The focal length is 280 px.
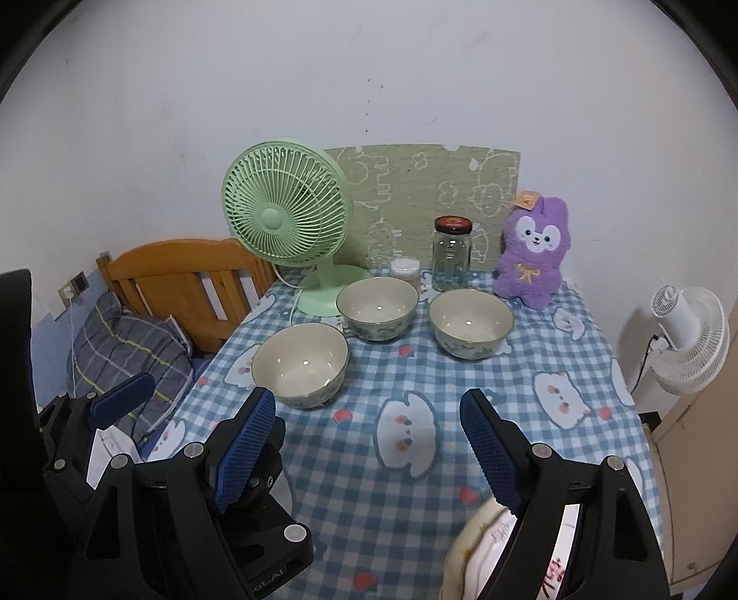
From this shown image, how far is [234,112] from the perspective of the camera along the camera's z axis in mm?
467

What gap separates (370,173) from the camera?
1.735 ft

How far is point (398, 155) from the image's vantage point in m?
0.495

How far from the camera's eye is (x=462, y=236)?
480 mm

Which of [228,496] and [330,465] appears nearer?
[228,496]

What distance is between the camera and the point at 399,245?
24.27 inches

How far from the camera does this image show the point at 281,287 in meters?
0.635

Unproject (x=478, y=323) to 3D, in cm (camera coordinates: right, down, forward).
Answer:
(17.4, 1.0, 42.2)

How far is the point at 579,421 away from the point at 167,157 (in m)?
1.052

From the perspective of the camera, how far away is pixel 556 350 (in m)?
0.396

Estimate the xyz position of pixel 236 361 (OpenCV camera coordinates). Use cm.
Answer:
(-22.6, 7.7, 45.1)

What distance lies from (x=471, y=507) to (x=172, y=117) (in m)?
0.984

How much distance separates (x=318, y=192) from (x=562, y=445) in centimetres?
46.3

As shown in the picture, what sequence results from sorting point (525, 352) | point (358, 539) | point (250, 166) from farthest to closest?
1. point (525, 352)
2. point (250, 166)
3. point (358, 539)

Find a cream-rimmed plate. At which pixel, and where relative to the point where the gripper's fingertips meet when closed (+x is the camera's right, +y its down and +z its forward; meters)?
[475,549], offset (0.092, 0.162, 0.039)

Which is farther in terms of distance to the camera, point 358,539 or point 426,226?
point 426,226

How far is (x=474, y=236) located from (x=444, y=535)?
21.54 inches

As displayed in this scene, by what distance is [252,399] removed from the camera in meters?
0.101
